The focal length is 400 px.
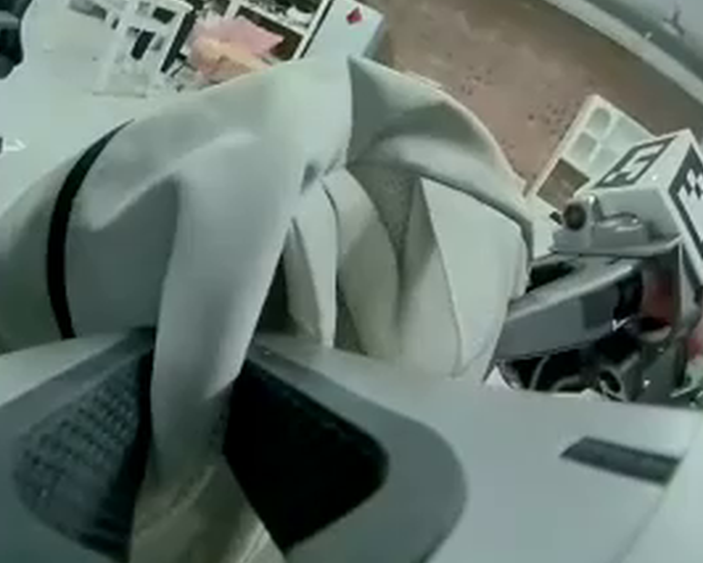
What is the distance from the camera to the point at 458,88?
375.7 cm

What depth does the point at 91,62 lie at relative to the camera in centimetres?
215.0

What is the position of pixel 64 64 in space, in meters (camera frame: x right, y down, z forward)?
(-1.857, -1.376, 1.898)

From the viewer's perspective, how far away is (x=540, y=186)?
3716 millimetres

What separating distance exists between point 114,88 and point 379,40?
2.634 meters

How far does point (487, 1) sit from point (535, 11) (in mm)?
460

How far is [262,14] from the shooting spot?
3322 mm

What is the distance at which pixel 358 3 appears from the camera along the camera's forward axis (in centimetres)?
316.5

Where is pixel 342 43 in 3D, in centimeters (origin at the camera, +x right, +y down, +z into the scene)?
(4.8, -211.9, 332.1)

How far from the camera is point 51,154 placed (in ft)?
4.304

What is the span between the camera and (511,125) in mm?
3772

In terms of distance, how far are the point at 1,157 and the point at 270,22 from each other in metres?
3.314

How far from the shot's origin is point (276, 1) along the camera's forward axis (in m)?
3.352

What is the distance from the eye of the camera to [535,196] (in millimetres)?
3788

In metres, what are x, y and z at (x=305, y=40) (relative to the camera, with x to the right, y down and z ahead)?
(-0.301, -2.220, 3.350)

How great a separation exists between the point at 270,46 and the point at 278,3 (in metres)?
0.638
